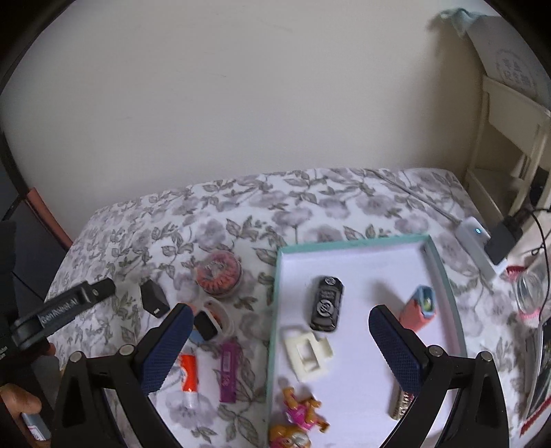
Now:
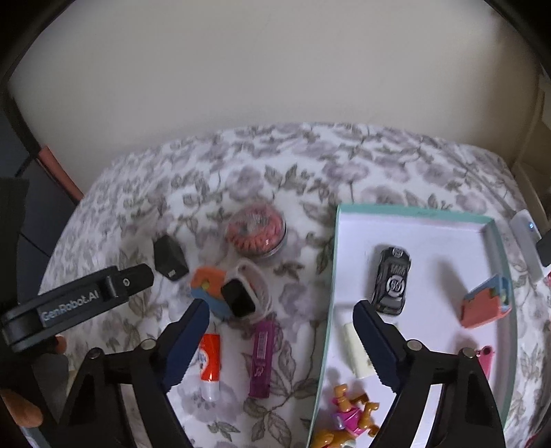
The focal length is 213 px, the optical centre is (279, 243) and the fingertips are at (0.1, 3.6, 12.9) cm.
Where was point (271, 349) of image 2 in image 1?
[235, 365]
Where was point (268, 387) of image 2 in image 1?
[234, 394]
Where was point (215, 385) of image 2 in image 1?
[194, 396]
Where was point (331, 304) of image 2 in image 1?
[276, 327]
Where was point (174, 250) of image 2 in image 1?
[156, 291]
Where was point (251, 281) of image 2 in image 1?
[215, 313]
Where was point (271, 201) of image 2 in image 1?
[231, 248]
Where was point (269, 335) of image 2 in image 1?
[232, 353]
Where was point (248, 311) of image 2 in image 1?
[213, 334]
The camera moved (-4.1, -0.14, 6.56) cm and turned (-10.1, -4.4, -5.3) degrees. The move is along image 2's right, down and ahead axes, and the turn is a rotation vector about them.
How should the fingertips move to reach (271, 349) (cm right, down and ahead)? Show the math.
Match in image 1: (235, 365)
Lens distortion: too large to triangulate
Estimated depth ≈ 19.0 cm
Right of the camera ≈ -0.7 cm
Down from the camera ≈ 10.4 cm
From the fingertips = (right, down, depth) − fingertips = (-0.7, 10.4, 19.0) − (0.1, 3.6, 12.9) = (-0.8, 6.8, 6.1) cm
Between the fingers? no
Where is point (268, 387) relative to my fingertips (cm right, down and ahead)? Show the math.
Match in image 1: (234, 394)
Lens distortion: too large to triangulate
Estimated depth ≈ 16.9 cm
Right of the camera ≈ -1.0 cm
Down from the camera ≈ 13.8 cm
From the fingertips = (right, down, depth) − fingertips = (-1.0, 13.8, 16.9) − (0.1, 3.6, 12.9) = (-1.1, 10.2, 4.0) cm
Between the fingers? no
